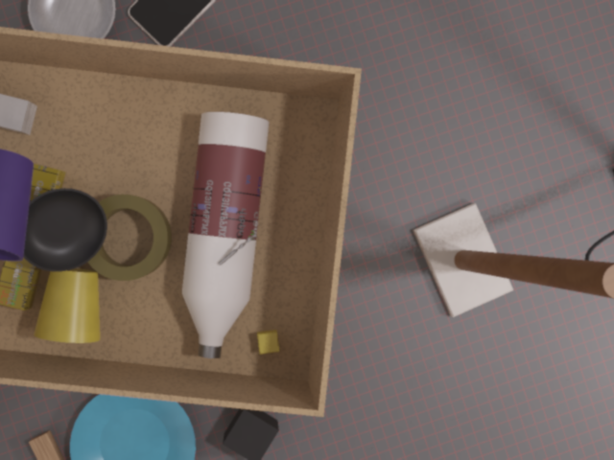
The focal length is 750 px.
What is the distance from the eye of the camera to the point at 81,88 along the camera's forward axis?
1.002 meters

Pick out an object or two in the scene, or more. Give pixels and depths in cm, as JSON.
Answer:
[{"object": "bowl", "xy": [63, 229], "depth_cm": 92.8}, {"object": "block", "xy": [250, 433], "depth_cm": 96.8}, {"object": "cube", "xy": [268, 341], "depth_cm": 99.3}]

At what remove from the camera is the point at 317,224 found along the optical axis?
1.024 m

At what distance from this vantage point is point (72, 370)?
3.003 ft

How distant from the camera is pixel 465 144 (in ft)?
3.419

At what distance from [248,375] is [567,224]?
48.5 cm

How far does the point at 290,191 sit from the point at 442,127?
22.7cm

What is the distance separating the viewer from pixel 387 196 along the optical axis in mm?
1034

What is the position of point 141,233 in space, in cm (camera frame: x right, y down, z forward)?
(-22.4, 0.5, 100.8)

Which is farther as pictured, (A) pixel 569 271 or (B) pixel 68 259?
(B) pixel 68 259

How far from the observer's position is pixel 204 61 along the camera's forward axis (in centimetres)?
87.5

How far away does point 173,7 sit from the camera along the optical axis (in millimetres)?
1006

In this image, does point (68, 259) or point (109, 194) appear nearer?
point (68, 259)

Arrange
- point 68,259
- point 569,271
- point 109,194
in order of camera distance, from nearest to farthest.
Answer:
1. point 569,271
2. point 68,259
3. point 109,194

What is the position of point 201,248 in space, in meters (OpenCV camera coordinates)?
(-0.131, 0.023, 0.932)

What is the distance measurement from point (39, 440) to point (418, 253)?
568mm

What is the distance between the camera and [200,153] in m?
0.949

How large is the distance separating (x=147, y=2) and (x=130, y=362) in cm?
48.7
